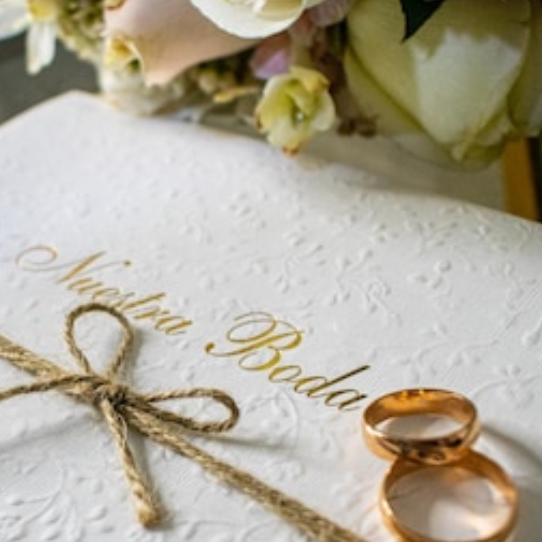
Prompt: the gold ring near <439, 474> vs the small white flower near <24, 18>, which is further away
Response: Farther: the small white flower

Prompt: In this picture, how far from the camera is the cream rose near <450, 69> in centimeters? Roughly is fine.
Response: 26 cm, roughly.

